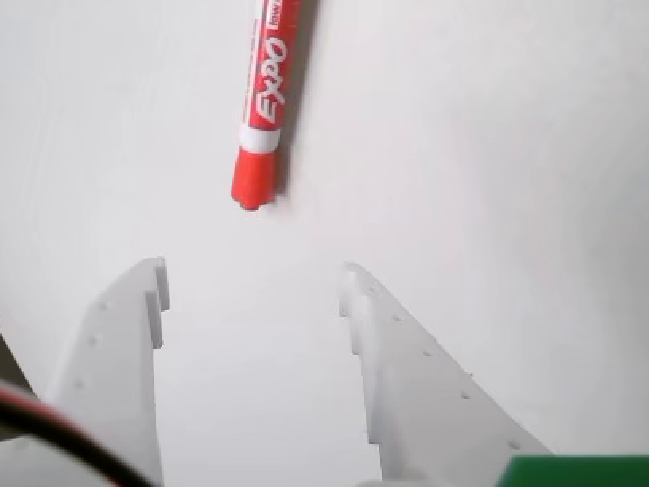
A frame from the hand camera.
### Work out how far the surface at (156, 144) is from the surface at (538, 293).
It's about 188 millimeters.

### Depth estimate for the surface at (538, 293), please.
It's about 228 millimeters away.

### What's the length of the vector from the surface at (167, 0) to the surface at (212, 50)?
About 29 millimeters, straight-line.

### In this picture, how far from the camera is the surface at (627, 42)?
The camera is 178 millimeters from the surface at (627, 42).

### Depth estimate for the surface at (345, 99), please.
It's roughly 222 millimeters from the lens.

### camera to the surface at (156, 144) distance pls
Somewhere near 270 millimeters.

